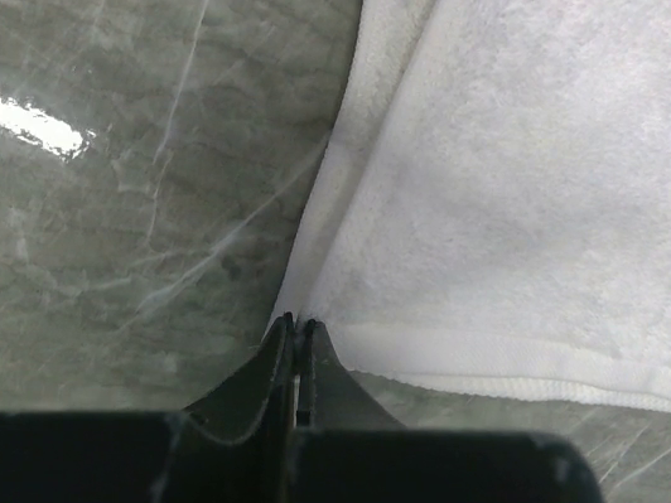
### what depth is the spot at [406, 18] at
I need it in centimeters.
The camera is 13.7 centimeters from the spot at [406, 18].

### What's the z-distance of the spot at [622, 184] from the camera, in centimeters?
About 17.0 centimeters.

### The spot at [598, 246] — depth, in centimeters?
18.0 centimeters, roughly.

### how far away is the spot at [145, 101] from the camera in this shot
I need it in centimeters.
It's roughly 13.1 centimeters from the lens.

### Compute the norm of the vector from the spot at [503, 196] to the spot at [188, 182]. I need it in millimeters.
Roughly 97 millimeters in a straight line.

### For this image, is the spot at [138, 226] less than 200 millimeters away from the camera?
Yes.

